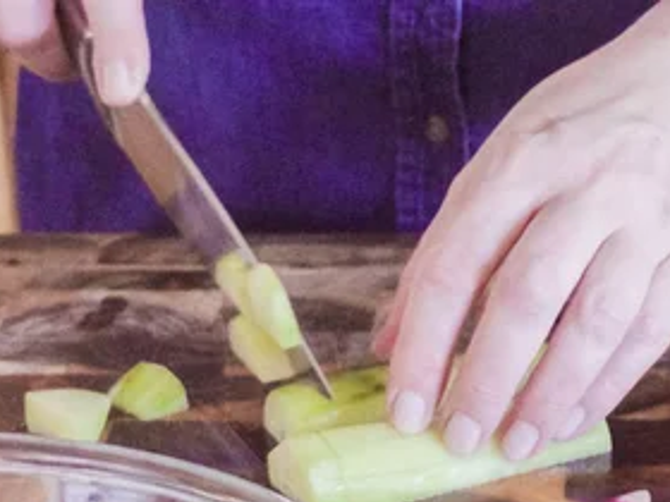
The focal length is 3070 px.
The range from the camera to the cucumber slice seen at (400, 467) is 1080 mm.
